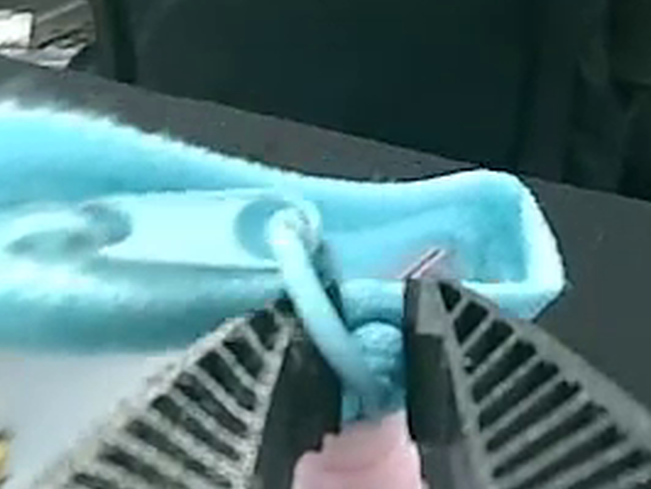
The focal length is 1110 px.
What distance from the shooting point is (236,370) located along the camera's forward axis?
11.2 cm

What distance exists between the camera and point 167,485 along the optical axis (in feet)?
0.320

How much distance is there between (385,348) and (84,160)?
42 mm

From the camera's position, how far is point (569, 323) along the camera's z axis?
1.295ft

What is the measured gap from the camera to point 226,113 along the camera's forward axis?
0.537m

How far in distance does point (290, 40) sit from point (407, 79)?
0.281ft

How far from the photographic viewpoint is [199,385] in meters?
0.110

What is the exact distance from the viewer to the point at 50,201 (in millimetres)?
136

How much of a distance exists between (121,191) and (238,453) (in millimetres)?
48

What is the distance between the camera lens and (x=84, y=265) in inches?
5.38

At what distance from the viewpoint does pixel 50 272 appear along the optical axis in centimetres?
13.6

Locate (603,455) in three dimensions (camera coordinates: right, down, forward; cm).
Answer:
(2.4, 1.8, 9.7)

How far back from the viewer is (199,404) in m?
0.107

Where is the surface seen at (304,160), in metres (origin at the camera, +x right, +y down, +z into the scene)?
(-0.009, -0.038, 0.499)

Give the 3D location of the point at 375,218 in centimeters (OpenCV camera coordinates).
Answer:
(0.6, -0.3, 14.5)

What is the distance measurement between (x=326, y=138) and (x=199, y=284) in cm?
38.3
